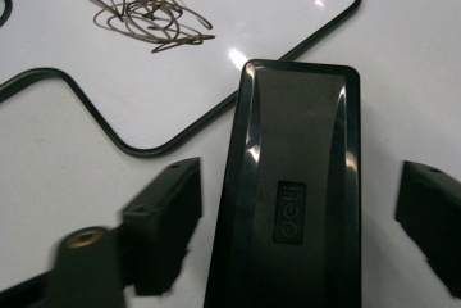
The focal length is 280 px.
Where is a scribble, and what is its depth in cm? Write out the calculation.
Position in the image: (144, 19)
Edge pixels: (99, 26), (211, 26)
Size in pixels = 211 − 99 = 112 px
Physical size ≈ 6.3 cm
Depth = focal length × physical size / size in pixels = 280 × 6.3 / 112 = 15.8 cm
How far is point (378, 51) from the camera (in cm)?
14.5
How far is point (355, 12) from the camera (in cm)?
15.4
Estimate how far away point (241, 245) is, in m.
0.09
